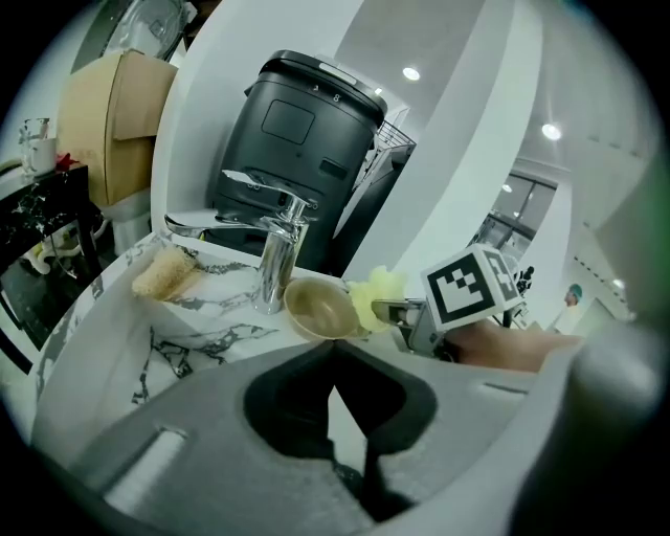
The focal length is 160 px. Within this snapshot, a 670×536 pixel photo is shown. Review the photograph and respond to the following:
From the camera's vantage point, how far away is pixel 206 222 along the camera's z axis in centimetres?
11.0

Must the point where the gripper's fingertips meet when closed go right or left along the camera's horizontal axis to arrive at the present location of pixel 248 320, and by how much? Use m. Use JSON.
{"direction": "left", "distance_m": 0.129}

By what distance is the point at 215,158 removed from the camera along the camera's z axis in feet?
1.860

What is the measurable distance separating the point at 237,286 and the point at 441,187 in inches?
18.80

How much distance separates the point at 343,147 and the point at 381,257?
17.07 inches

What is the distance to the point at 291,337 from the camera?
225 millimetres

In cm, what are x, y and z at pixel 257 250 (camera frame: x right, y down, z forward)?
(-33.9, -5.7, 65.4)

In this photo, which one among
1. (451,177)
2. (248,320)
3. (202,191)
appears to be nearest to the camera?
(248,320)

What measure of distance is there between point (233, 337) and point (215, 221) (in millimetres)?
182

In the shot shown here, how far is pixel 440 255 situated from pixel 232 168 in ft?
2.464

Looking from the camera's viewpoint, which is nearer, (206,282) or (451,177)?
(206,282)

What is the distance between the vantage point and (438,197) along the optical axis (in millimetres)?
322

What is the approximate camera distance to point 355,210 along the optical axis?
1.026m

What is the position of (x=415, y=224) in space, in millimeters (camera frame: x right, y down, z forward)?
(208, -101, 376)

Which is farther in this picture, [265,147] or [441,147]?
[265,147]

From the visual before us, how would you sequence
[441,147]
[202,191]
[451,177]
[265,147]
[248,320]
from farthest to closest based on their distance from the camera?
1. [202,191]
2. [265,147]
3. [441,147]
4. [451,177]
5. [248,320]

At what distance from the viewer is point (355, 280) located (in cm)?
58.6

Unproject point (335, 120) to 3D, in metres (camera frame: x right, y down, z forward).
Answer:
(0.005, -0.508, 0.449)

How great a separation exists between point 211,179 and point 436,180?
0.947 metres

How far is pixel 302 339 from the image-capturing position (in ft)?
0.758

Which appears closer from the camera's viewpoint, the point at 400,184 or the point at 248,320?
the point at 248,320

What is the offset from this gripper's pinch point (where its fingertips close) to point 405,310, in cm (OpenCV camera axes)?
(8.1, 0.5, 7.3)

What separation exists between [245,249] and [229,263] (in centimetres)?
46.9

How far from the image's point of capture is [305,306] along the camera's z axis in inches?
10.35

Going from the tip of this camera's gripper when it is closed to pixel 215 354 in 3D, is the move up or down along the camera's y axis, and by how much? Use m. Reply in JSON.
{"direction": "down", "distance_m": 0.115}

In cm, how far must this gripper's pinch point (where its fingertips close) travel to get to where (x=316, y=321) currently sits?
15.9

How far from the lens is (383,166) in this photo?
836 millimetres
